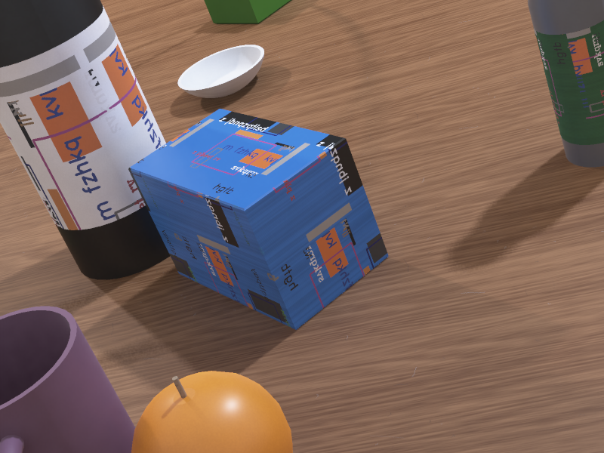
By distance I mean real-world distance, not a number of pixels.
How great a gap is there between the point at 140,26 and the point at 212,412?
2.563ft

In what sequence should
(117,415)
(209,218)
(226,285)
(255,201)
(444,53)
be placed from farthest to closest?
(444,53) → (226,285) → (209,218) → (255,201) → (117,415)

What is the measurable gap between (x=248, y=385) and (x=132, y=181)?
9.62 inches

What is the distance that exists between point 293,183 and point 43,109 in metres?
0.174

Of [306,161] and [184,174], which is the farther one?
[184,174]

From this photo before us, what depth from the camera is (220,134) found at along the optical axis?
24.72 inches

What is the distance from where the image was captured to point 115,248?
68.2 centimetres

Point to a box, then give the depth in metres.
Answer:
[262, 213], 0.547 metres

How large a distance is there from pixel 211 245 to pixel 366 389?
13.6 centimetres

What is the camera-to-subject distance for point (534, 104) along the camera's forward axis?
700 mm

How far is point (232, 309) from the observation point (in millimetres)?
617

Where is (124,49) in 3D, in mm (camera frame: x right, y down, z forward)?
(-181, -181, 1101)

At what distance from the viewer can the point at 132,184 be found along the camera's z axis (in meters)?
0.668

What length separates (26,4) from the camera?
605mm

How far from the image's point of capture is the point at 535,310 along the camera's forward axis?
52.3 cm

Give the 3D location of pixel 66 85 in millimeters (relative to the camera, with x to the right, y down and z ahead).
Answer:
(-138, -82, 629)

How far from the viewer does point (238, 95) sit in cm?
88.9

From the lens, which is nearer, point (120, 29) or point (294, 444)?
point (294, 444)
